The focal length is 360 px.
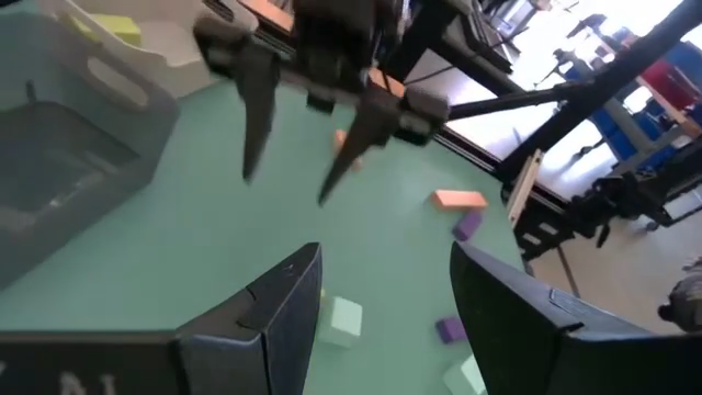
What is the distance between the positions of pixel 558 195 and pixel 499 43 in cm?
54.6

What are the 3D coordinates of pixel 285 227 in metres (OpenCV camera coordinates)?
(-0.073, 0.028, 0.380)

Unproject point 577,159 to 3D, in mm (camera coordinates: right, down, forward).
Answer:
(2364, -439, 3729)

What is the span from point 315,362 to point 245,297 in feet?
0.879

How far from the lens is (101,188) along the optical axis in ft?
0.871

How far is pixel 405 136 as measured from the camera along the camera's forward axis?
27.4 cm

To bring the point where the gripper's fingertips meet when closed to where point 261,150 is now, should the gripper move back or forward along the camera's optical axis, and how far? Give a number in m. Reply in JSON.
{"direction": "forward", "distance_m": 0.145}

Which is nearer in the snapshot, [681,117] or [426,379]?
[426,379]

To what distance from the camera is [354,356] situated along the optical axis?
33.1 cm

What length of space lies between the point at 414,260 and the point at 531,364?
38.8 centimetres

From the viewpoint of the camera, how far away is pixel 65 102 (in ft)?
1.069

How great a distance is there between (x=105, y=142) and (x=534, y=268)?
240.6 centimetres

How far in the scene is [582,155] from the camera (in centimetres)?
373.1

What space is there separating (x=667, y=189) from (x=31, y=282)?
0.951m

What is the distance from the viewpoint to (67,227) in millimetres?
258

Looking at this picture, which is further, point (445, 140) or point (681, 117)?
point (681, 117)

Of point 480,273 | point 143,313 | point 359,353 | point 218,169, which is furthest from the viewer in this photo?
point 218,169

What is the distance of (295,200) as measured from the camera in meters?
0.410

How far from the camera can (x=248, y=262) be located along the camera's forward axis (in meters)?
0.334

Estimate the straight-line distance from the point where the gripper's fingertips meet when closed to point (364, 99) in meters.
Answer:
0.164

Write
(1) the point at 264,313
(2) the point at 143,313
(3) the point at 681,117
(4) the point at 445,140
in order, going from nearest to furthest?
(1) the point at 264,313, (2) the point at 143,313, (4) the point at 445,140, (3) the point at 681,117

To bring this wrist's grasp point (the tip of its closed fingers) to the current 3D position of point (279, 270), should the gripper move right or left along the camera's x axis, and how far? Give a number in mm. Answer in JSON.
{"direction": "left", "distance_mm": 28}

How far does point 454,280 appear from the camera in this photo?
0.339 ft

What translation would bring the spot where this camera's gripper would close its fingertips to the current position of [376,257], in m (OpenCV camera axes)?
(0.017, 0.047, 0.311)

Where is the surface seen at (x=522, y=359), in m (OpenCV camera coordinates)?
(0.033, 0.031, 0.069)

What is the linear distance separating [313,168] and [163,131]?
0.191 metres

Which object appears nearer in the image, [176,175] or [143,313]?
[143,313]
